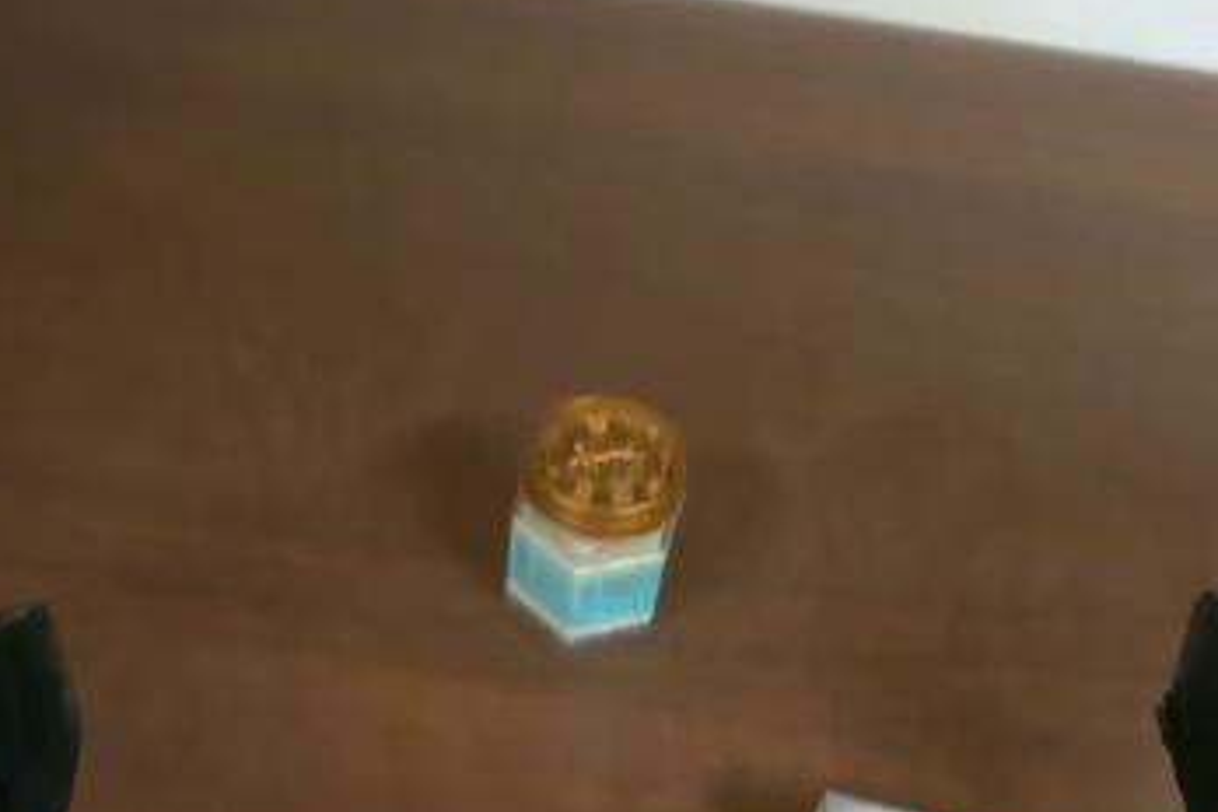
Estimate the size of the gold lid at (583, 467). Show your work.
Real span ≈ 3.8 cm
Edge pixels: (526, 467), (684, 467)
Span in pixels = 684 - 526 = 158 px
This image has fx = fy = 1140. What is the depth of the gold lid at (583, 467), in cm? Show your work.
Distance from the camera = focal length × real span / span in pixels = 1140 × 3.8 / 158 = 27.4 cm
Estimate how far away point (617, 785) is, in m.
0.261
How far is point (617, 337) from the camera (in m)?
0.389
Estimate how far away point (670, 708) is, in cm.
27.8
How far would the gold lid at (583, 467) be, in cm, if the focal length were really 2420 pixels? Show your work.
Distance from the camera = focal length × real span / span in pixels = 2420 × 3.8 / 158 = 58.2 cm
